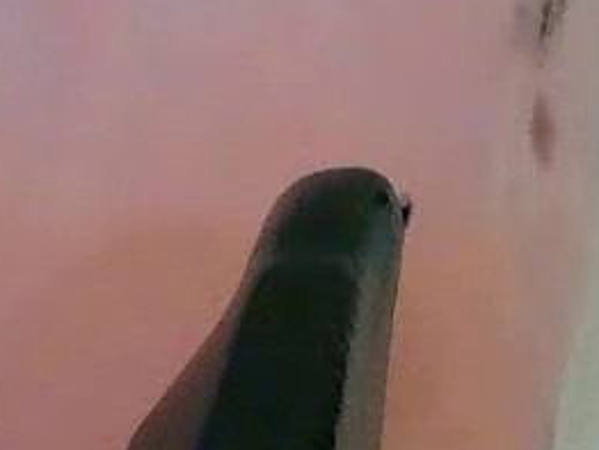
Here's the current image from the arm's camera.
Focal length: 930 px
Quick one: depth of point (328, 336)? 69 mm
Quick one: depth of point (282, 380)? 66 mm
Quick one: depth of point (268, 332)? 70 mm
Quick one: depth of point (268, 359)? 68 mm
Quick one: depth of point (284, 437)? 62 mm
Tell me how far it is between point (284, 437) and point (268, 332). 10 mm
Say how far point (282, 380) is from point (328, 336). 5 mm
